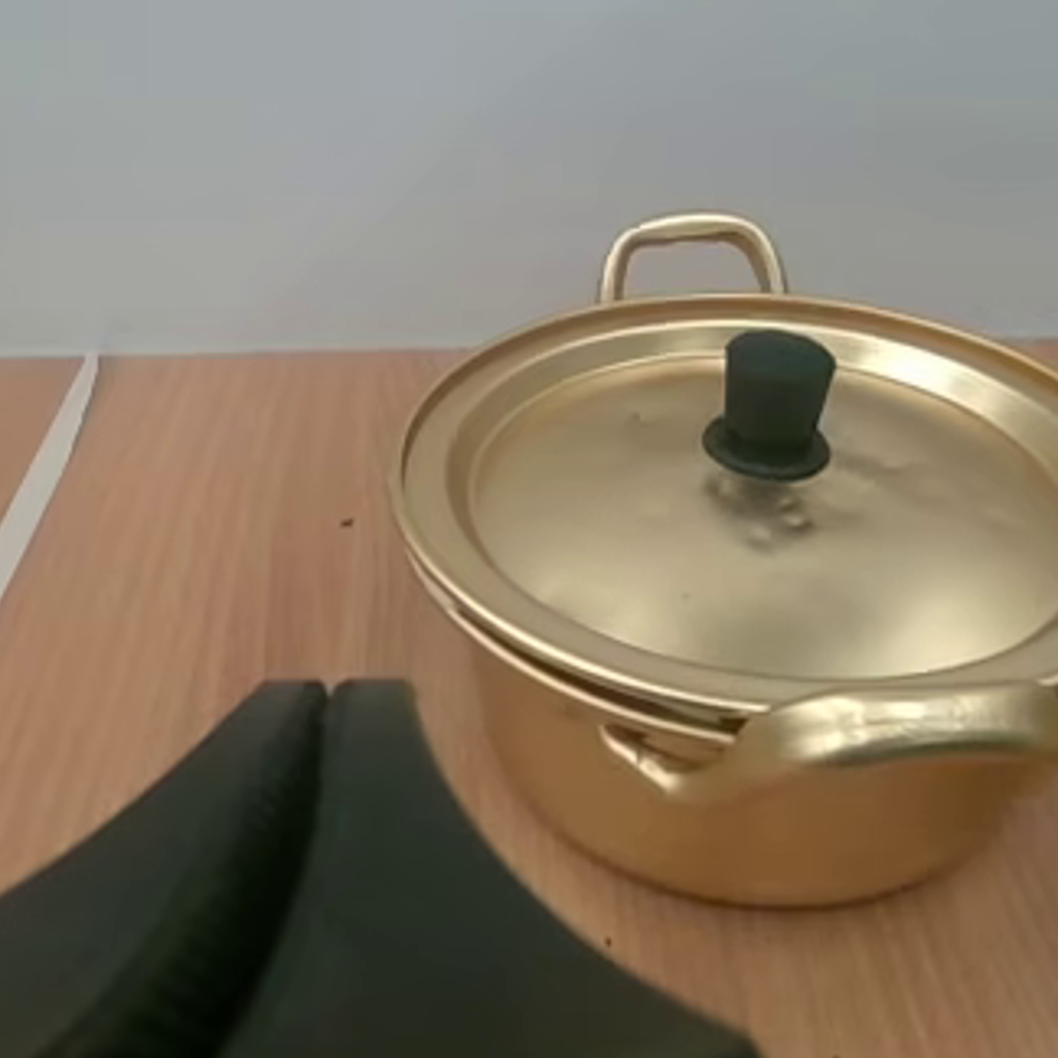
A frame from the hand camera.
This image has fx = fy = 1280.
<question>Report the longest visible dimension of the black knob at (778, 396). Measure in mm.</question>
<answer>around 32 mm</answer>
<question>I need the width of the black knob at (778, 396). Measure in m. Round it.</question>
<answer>roughly 0.02 m</answer>
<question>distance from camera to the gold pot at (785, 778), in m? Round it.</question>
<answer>Roughly 0.21 m from the viewpoint.</answer>
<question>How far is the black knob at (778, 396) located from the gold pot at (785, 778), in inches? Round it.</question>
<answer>Somewhere around 4 in.</answer>
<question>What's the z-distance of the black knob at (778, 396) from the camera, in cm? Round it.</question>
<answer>27 cm or so.</answer>
